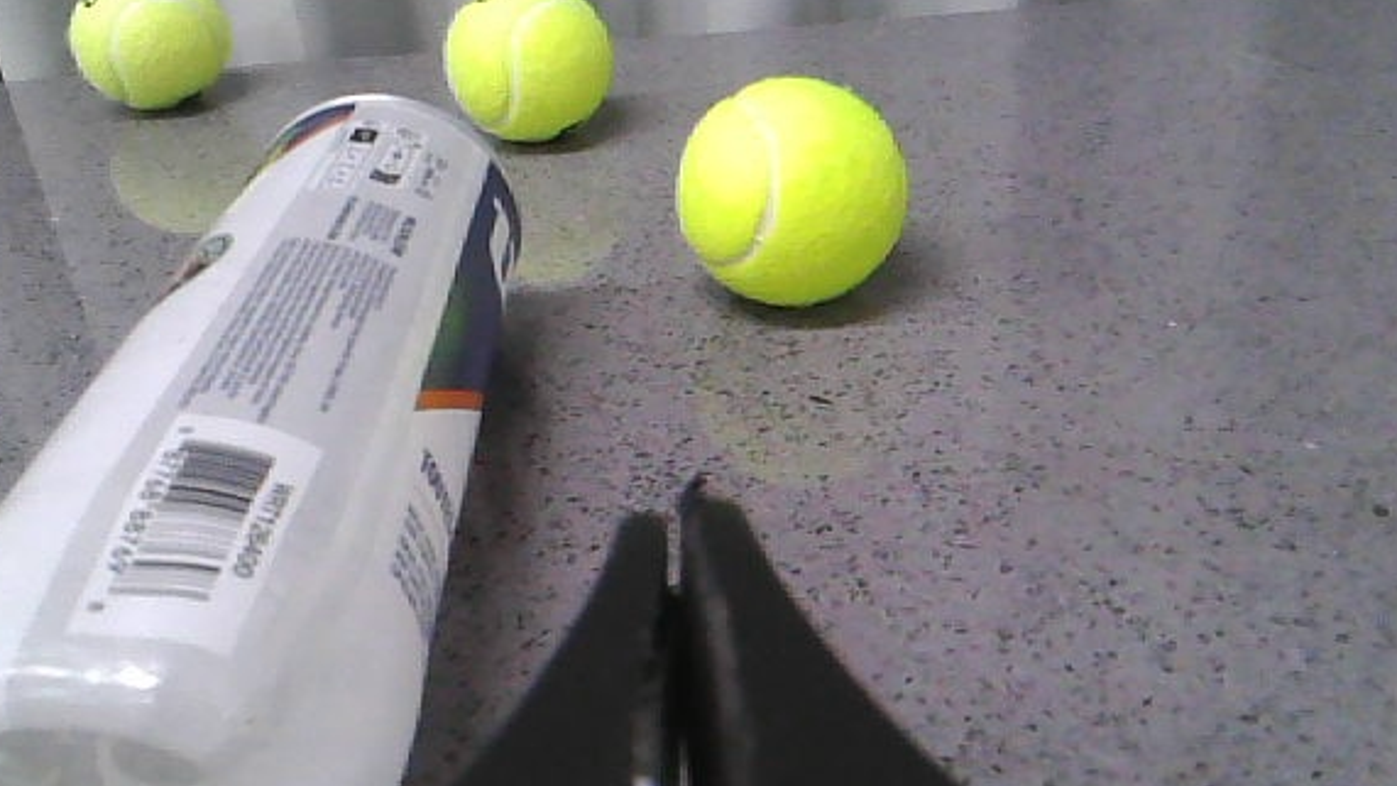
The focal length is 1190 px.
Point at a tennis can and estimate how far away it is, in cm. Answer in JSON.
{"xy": [277, 446], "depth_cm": 18.6}
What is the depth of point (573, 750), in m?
0.074
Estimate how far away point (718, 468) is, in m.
0.281
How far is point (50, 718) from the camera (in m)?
0.141
